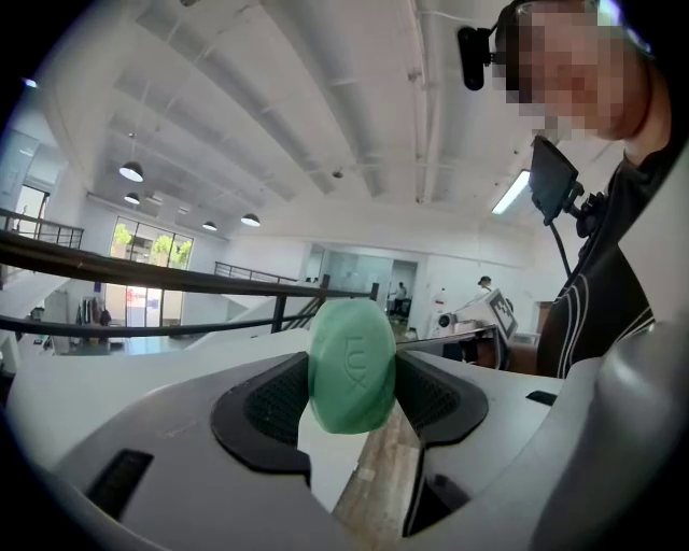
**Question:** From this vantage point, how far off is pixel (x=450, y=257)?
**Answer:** 3.034 m.

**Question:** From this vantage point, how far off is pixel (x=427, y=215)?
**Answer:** 3.261 m.

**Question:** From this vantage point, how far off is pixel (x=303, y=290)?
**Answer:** 0.946 m.

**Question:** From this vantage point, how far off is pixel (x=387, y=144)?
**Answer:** 2.237 m.

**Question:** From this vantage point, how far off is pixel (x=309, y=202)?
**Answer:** 3.926 m.

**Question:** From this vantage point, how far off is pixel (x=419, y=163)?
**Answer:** 2.411 m.

